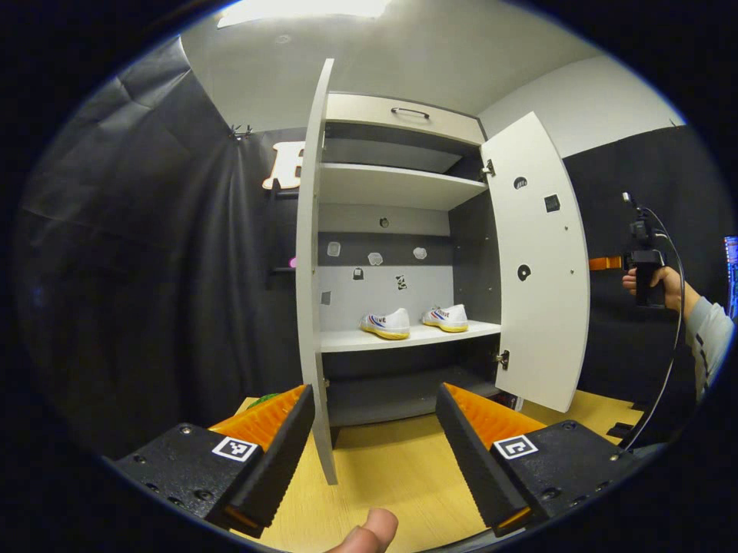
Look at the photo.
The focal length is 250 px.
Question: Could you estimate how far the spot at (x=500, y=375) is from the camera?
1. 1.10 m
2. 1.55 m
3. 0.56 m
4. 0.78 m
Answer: 3. 0.56 m

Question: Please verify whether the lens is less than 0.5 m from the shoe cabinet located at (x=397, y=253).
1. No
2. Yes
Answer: 1. No

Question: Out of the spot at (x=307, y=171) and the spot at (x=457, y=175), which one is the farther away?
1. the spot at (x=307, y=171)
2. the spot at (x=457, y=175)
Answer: 2. the spot at (x=457, y=175)

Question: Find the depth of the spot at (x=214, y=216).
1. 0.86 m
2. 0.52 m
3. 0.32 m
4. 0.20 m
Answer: 1. 0.86 m

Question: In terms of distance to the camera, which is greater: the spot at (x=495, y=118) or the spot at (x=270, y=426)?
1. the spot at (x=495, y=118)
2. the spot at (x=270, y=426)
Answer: 1. the spot at (x=495, y=118)

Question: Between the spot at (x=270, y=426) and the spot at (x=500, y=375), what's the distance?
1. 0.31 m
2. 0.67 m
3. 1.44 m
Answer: 2. 0.67 m

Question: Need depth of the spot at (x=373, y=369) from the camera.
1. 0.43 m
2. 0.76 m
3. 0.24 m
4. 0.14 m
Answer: 2. 0.76 m

